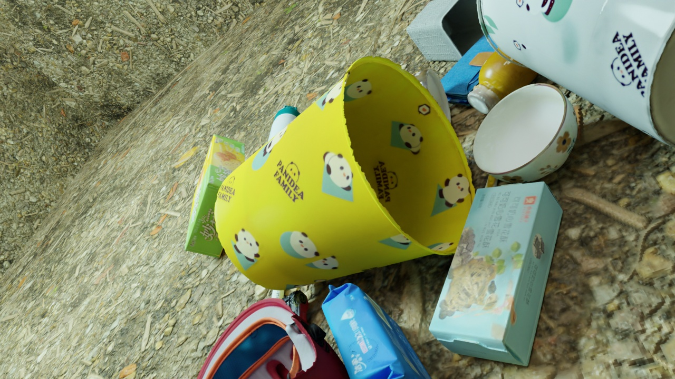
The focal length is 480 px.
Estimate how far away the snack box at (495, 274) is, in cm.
46.4
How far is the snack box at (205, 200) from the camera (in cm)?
95.3
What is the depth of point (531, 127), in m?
0.50
